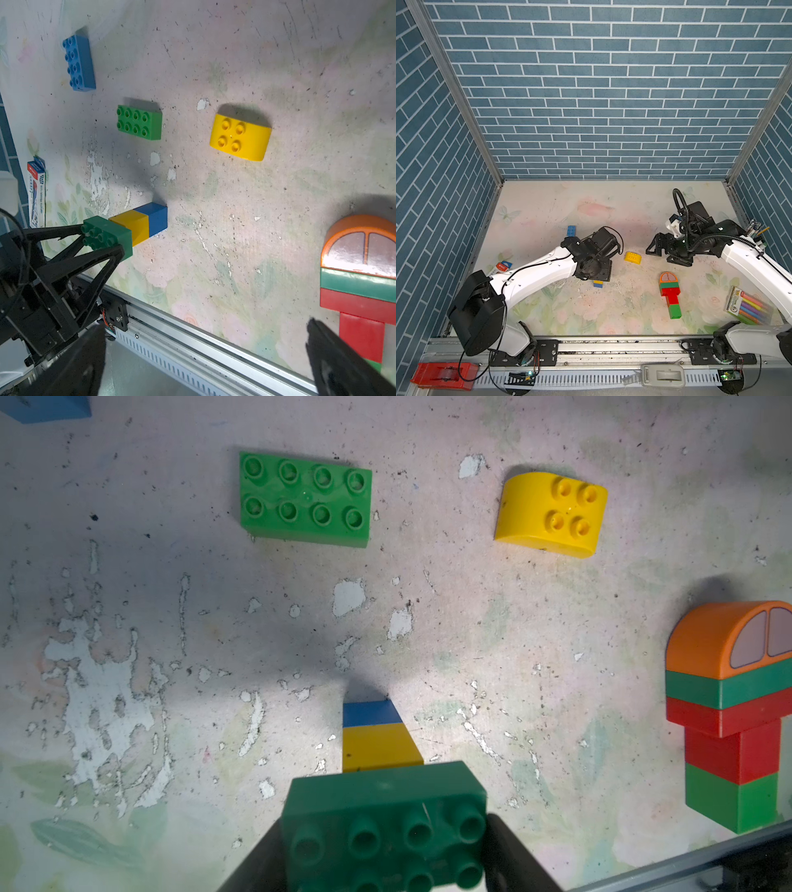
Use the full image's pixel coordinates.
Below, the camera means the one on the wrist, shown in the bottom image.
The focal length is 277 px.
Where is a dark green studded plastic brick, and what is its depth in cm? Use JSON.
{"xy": [381, 795], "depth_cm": 7.9}
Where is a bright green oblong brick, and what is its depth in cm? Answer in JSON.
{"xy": [305, 506], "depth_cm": 13.6}
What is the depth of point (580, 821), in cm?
21.6
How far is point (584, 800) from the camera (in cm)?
21.3
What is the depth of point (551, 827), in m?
0.214
